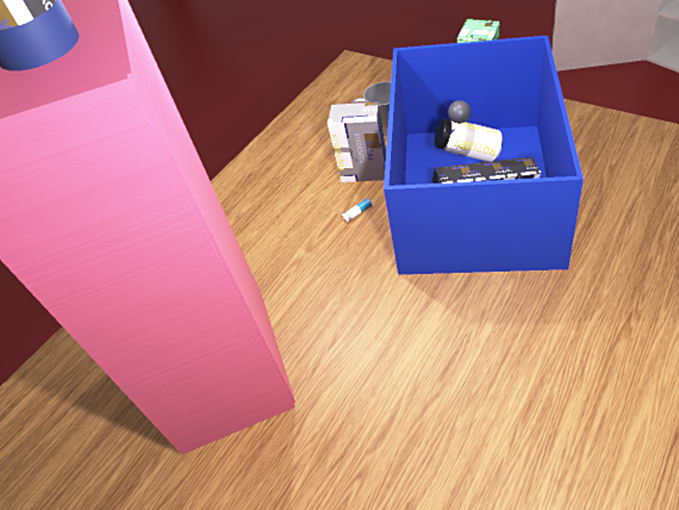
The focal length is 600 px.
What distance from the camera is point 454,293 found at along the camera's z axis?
41.59 inches

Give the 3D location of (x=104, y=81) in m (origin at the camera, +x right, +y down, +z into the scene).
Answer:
(-0.197, -0.146, 0.510)

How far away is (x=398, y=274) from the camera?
1104mm

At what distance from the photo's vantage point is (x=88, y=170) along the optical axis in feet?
1.832

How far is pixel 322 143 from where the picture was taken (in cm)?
137.8

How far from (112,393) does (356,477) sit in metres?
0.446

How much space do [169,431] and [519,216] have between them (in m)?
0.621

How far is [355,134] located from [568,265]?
468mm

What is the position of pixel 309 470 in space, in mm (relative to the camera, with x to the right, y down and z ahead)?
(-43, 313, 910)

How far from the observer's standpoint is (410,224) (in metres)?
0.994

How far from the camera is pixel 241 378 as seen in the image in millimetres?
871

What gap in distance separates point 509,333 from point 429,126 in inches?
21.04

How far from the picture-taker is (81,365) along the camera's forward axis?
110.3 cm

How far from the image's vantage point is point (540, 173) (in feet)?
3.760

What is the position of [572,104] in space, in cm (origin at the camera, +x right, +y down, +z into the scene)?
(52.4, -33.8, 131.7)

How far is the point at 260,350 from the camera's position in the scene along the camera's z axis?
0.840 meters

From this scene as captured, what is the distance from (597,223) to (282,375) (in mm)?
634
